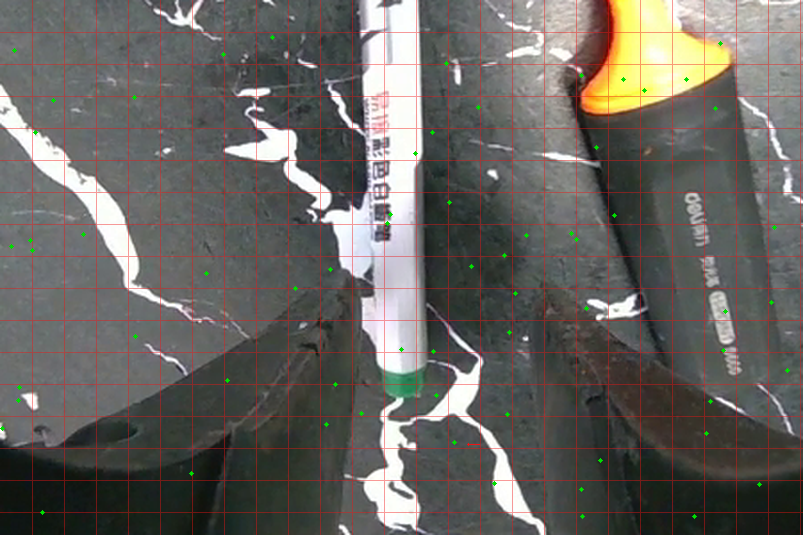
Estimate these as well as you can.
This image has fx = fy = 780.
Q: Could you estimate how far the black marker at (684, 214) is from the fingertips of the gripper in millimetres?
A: 48
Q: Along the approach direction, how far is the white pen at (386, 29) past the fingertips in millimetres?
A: 24
